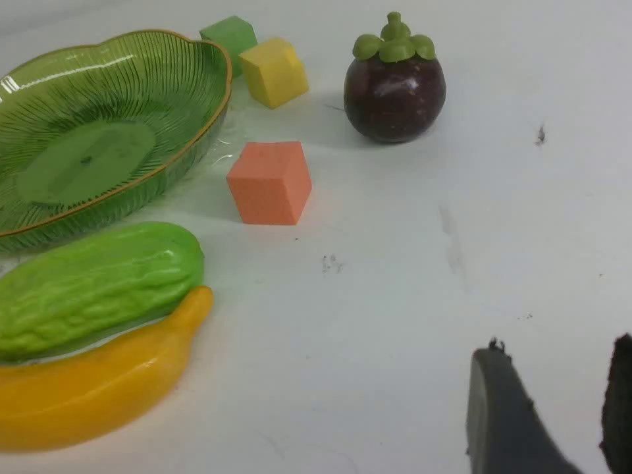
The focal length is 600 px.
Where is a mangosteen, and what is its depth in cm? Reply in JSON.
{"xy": [394, 92], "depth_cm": 35.3}
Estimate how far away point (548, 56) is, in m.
0.423
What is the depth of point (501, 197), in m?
0.329
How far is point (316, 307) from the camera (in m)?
0.299
